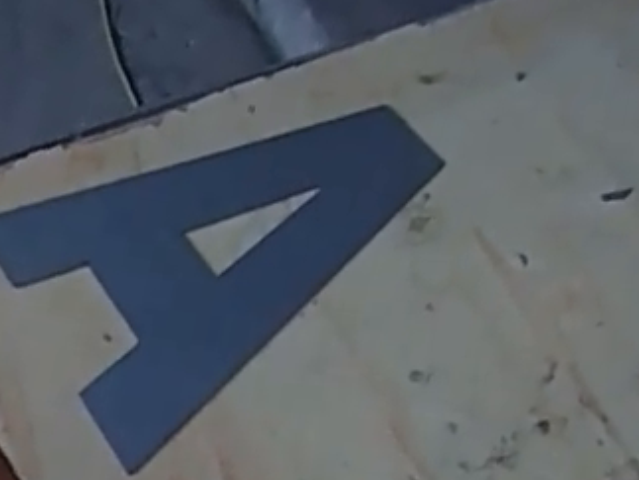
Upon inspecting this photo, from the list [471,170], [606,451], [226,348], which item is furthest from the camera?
[471,170]

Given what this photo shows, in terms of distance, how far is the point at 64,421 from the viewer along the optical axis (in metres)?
0.591

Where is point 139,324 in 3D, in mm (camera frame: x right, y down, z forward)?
(-100, 48, 627)

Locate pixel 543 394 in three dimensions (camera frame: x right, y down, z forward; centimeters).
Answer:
(11.4, 7.9, 56.4)

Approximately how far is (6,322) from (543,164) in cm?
32.4

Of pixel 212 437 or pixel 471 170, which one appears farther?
pixel 471 170

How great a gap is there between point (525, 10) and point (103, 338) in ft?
1.172

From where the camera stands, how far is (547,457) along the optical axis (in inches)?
21.35

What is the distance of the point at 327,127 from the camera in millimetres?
708

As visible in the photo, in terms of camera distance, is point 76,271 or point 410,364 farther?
point 76,271

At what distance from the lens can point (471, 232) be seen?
0.640 meters

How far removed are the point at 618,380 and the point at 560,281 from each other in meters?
0.068

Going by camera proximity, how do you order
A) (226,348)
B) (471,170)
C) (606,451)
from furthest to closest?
(471,170), (226,348), (606,451)

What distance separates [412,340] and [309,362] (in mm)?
56

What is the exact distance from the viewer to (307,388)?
0.584 meters

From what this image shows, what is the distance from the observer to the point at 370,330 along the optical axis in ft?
1.986

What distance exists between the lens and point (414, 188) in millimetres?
673

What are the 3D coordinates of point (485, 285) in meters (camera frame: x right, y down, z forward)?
(0.092, 0.025, 0.615)

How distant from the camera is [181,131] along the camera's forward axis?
71.7cm

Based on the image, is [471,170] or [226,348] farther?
[471,170]

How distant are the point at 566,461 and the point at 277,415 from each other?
14.9 centimetres

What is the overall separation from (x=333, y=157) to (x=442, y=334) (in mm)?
148

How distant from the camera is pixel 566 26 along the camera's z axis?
0.741 meters
